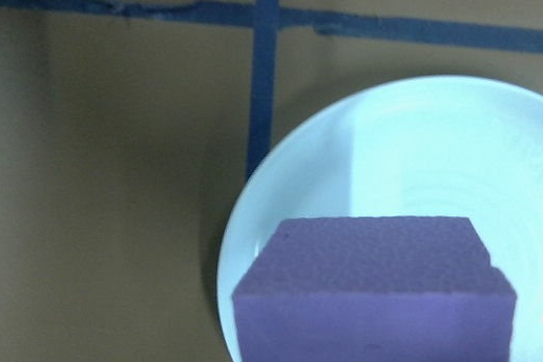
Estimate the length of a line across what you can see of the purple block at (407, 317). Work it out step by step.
Physical size ≈ 6.5 cm
Endpoints: (234, 317), (513, 317)
Size in the image = 513 − 234 = 279 px
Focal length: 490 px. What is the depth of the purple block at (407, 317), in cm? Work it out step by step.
Distance = focal length × physical size ÷ size in the image = 490 × 6.5 ÷ 279 = 11.4 cm
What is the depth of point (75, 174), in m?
0.221
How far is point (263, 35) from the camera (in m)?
0.207
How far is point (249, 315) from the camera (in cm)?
11.4
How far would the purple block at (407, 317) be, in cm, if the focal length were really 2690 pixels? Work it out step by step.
Distance = focal length × physical size ÷ size in the image = 2690 × 6.5 ÷ 279 = 62.7 cm
